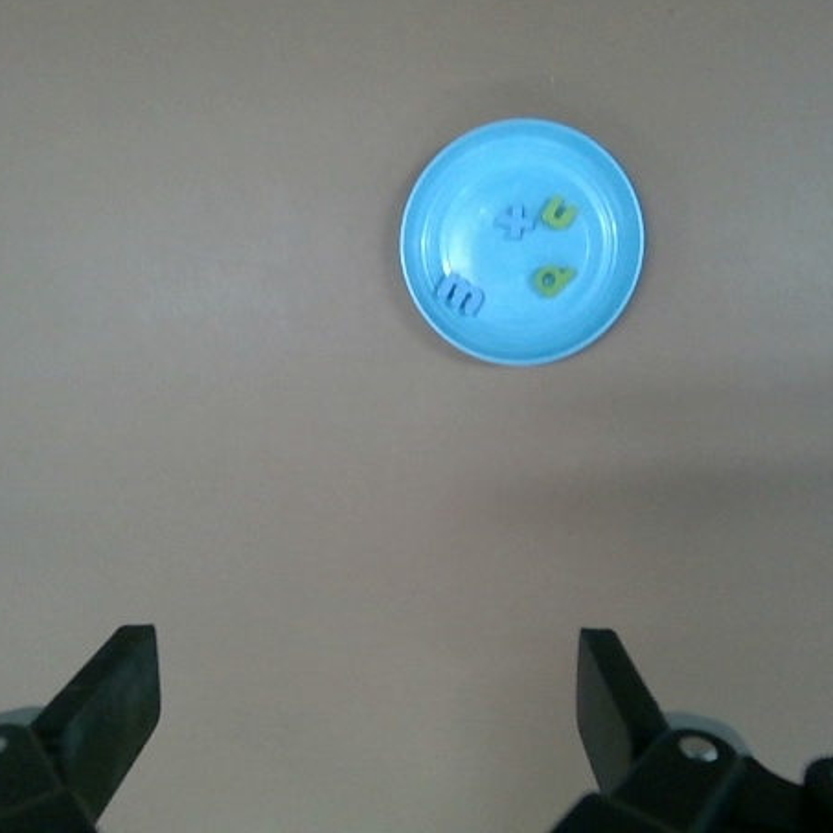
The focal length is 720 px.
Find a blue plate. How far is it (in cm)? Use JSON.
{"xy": [523, 221], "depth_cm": 60.3}
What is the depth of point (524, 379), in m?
0.62
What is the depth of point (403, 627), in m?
0.65
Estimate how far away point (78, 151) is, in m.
0.63
